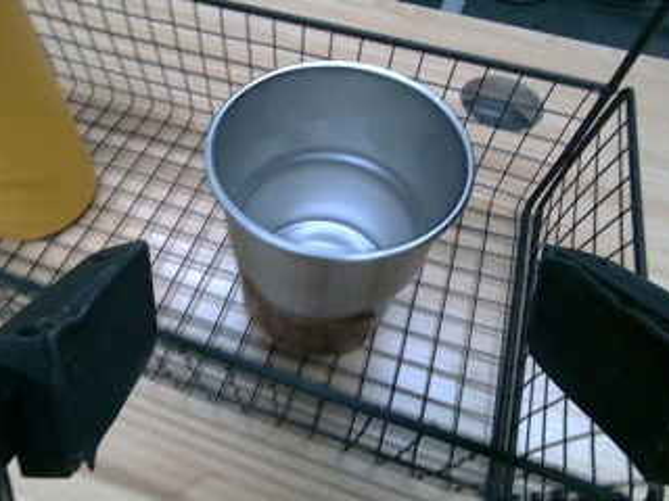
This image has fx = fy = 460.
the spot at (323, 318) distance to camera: 0.15 meters
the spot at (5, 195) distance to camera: 0.17 meters
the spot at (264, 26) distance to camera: 0.31 meters
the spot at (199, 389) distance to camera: 0.18 meters
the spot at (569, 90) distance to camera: 0.29 meters
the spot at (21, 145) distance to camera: 0.17 meters
